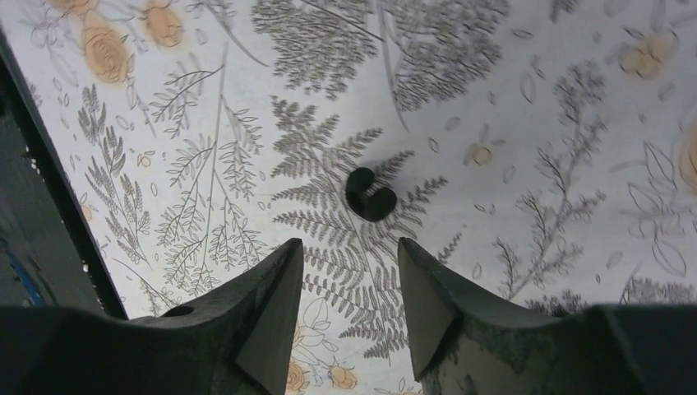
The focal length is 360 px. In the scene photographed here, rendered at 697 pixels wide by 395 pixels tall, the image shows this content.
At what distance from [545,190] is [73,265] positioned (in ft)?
0.979

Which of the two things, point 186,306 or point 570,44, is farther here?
point 570,44

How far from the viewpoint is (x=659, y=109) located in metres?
0.135

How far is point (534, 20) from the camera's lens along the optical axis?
0.439ft

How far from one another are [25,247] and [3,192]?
0.042 metres

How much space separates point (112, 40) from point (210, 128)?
0.215 feet

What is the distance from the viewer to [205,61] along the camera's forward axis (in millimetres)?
170

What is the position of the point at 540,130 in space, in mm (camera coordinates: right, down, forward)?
(78, -30, 147)

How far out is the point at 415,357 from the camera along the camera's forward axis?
0.371 ft

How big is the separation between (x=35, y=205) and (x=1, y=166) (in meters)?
0.030

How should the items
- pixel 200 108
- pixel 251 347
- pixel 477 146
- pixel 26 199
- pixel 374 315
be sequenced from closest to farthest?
pixel 251 347 < pixel 477 146 < pixel 200 108 < pixel 374 315 < pixel 26 199

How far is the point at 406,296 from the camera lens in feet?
0.428

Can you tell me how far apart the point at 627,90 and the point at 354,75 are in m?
0.108

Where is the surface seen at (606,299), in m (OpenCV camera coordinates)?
(0.121, 0.046, 0.166)

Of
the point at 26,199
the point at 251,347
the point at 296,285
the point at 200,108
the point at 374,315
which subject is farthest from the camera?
the point at 26,199

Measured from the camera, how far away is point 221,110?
0.178m

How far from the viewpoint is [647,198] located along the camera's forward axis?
0.481 feet

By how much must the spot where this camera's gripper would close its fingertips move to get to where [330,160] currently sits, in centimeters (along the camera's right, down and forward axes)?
(-0.9, -3.8, 2.4)

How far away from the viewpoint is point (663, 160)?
140 mm

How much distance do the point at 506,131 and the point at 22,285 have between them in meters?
0.346

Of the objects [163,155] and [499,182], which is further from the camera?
[163,155]

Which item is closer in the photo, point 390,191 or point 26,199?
point 390,191

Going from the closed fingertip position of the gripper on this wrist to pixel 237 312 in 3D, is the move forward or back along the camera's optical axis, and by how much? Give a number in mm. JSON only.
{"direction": "back", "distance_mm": 76}

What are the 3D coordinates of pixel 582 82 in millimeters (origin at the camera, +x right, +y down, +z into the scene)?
(90, -46, 137)

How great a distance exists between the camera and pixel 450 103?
151 mm

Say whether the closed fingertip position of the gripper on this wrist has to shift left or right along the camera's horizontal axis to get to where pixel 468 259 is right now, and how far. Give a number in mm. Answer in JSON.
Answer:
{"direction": "right", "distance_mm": 58}

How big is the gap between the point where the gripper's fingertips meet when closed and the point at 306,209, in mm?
46
